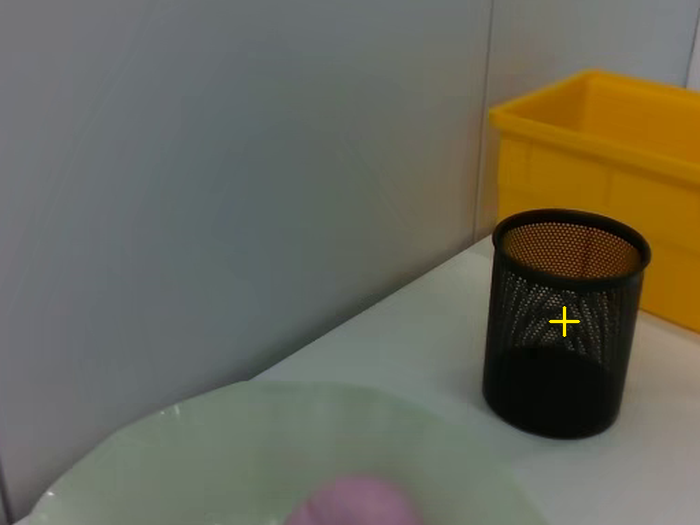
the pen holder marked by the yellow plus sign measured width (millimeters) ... 77
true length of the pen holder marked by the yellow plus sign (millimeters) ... 130
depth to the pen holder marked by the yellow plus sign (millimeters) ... 437
